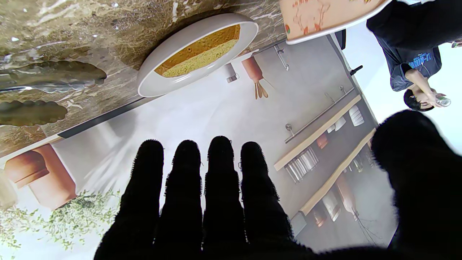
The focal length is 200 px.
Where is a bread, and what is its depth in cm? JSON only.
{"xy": [207, 49], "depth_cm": 33.8}
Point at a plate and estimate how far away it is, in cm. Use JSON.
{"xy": [197, 31], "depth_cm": 26.5}
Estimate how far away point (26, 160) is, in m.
0.481
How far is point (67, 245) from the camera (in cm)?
48.8
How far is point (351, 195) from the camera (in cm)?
96.7
